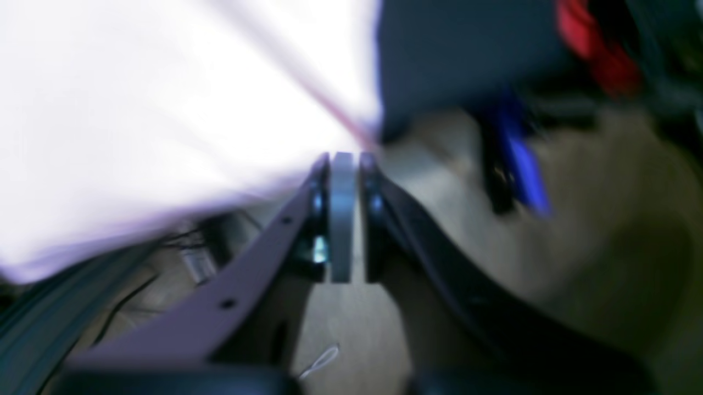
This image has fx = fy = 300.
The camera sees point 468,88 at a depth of 17.1cm.
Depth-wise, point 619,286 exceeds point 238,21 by 103.9cm.
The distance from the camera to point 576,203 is 116.3cm.
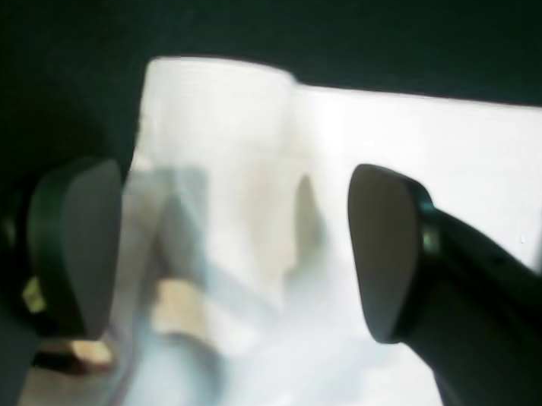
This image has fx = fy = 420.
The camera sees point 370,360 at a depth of 17.4cm.
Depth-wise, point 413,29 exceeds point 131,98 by 2.3cm.
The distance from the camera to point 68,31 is 14.6cm.
